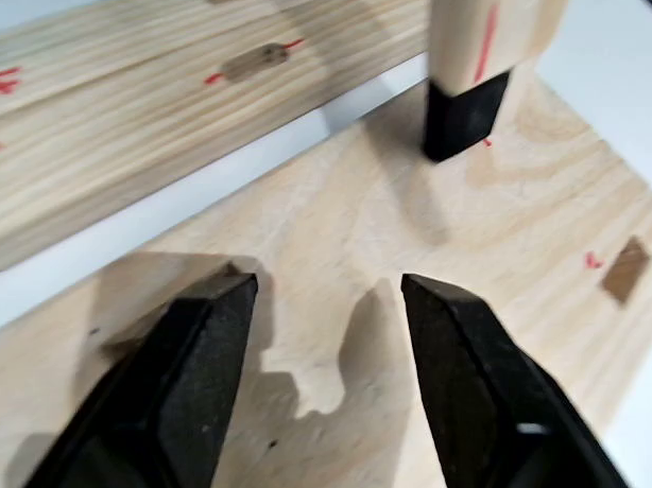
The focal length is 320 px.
What depth would a depth sensor at the camera report for point (363, 189)? Report lengths in cm.
12.8

What's the length of the vector from point (194, 127) to point (363, 189)? Report lengths in cm.
6.5

What depth does the camera see point (491, 321) at? Report lengths in cm.
6.6

